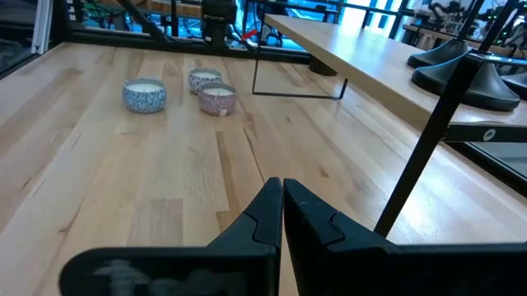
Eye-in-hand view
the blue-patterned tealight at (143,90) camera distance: 38cm
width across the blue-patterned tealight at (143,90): 6cm
